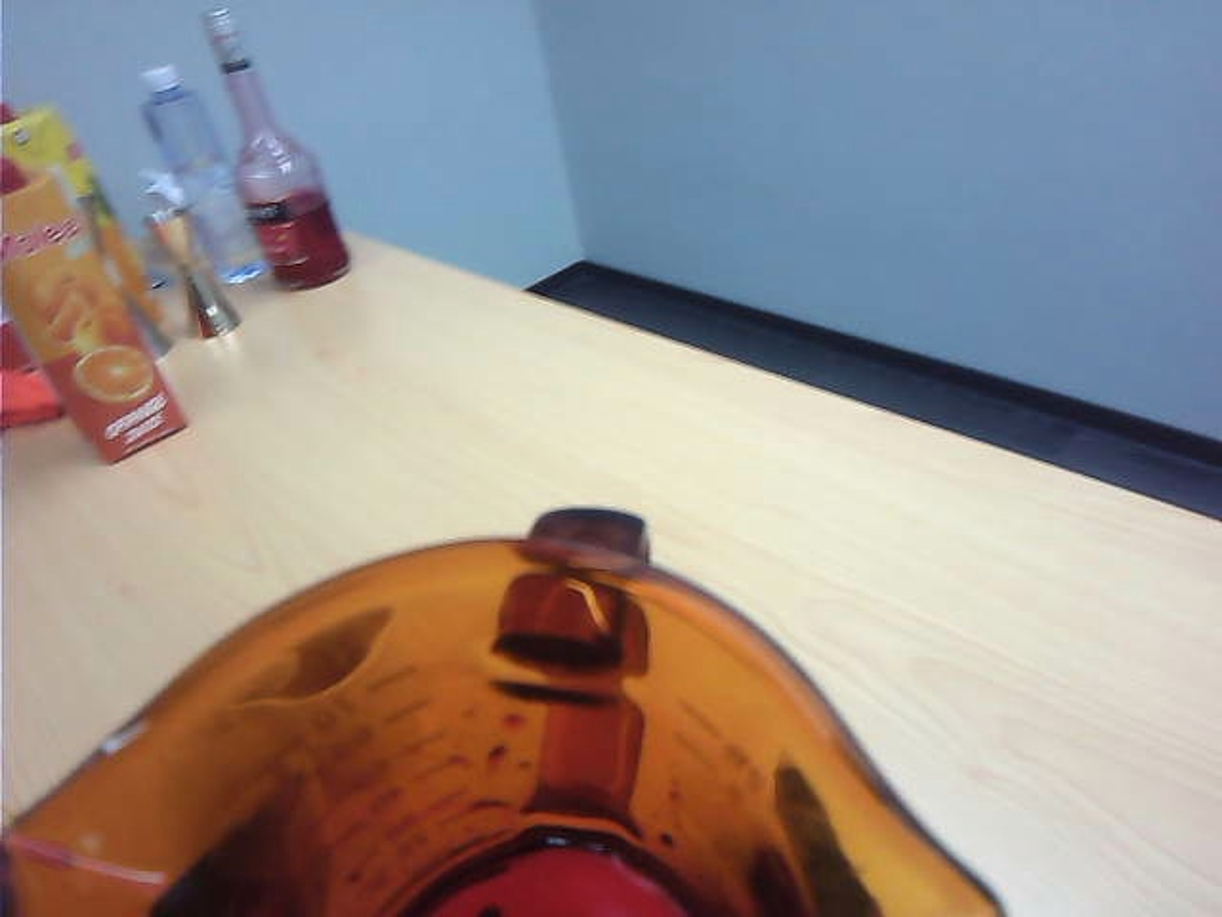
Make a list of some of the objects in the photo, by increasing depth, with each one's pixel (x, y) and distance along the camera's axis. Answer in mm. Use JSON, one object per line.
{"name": "orange juice carton", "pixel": [65, 306], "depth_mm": 659}
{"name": "red cloth", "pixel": [25, 396], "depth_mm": 809}
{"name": "orange juice carton", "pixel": [39, 138], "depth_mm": 814}
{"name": "metal jigger", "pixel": [172, 230], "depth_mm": 853}
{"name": "clear plastic bottle", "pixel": [279, 182], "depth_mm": 913}
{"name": "clear plastic bottle", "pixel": [178, 121], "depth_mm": 932}

